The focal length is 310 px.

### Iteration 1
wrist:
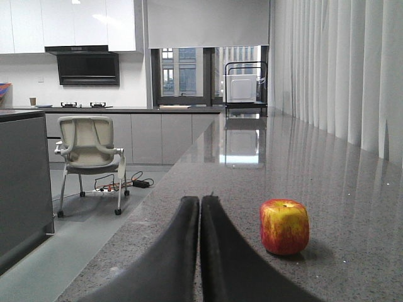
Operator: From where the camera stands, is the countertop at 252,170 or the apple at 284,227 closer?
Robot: apple

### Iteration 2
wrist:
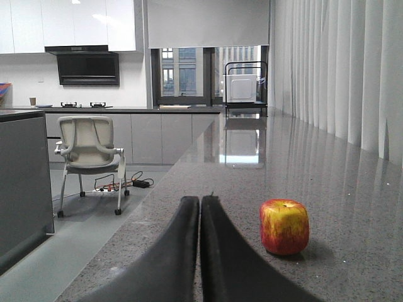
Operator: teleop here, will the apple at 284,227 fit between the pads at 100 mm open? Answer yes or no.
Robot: Yes.
